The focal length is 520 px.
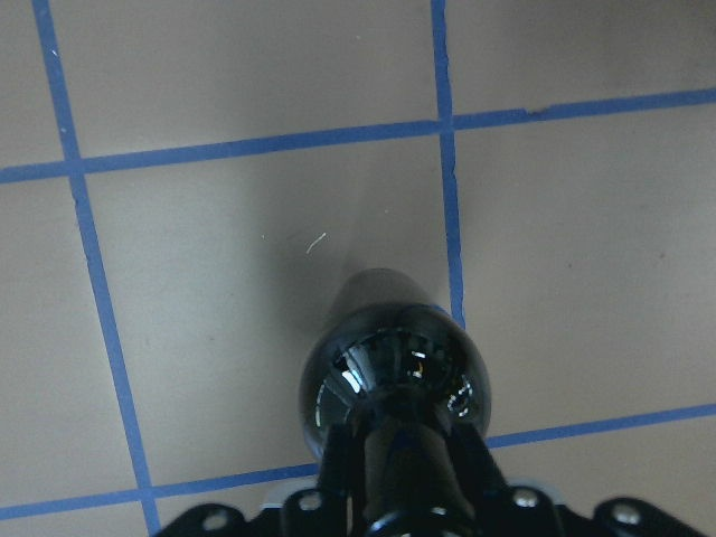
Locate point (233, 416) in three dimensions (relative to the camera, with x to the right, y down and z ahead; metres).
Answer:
(-0.094, 0.108, 0.375)

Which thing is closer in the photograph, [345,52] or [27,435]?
[345,52]

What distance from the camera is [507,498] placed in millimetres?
113

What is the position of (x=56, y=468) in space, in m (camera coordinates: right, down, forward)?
(-0.222, 0.145, 0.373)

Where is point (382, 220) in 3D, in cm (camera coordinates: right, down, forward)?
(1.3, -3.2, 35.3)

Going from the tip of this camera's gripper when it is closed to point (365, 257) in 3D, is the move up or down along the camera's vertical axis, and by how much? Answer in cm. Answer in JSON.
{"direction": "up", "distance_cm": 6.5}

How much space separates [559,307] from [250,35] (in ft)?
0.920

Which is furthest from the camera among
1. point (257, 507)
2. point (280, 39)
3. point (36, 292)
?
point (257, 507)

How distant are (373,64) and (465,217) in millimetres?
118

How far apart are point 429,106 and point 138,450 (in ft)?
1.040

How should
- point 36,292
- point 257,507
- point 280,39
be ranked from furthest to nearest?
point 257,507 → point 36,292 → point 280,39

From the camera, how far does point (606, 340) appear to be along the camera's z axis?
385 mm

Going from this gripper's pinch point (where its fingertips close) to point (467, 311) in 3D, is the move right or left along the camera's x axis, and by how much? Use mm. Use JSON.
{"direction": "right", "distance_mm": 63}

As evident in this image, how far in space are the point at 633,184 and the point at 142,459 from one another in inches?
15.84

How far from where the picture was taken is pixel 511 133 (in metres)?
0.347

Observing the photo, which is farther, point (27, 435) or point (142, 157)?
point (27, 435)

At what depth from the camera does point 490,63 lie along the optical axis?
1.104 ft

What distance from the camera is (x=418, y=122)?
341mm

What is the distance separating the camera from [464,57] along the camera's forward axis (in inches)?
13.17

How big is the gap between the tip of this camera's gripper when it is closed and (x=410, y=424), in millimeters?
22

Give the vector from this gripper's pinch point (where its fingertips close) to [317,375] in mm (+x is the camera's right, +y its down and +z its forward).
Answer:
(-28, -20, 25)

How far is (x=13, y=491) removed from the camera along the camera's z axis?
374 mm

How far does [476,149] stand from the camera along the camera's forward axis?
1.140 ft

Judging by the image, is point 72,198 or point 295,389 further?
point 295,389

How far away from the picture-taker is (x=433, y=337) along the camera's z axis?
0.606 ft

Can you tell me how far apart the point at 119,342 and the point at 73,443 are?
0.279 ft

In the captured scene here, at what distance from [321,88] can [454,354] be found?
21.5cm
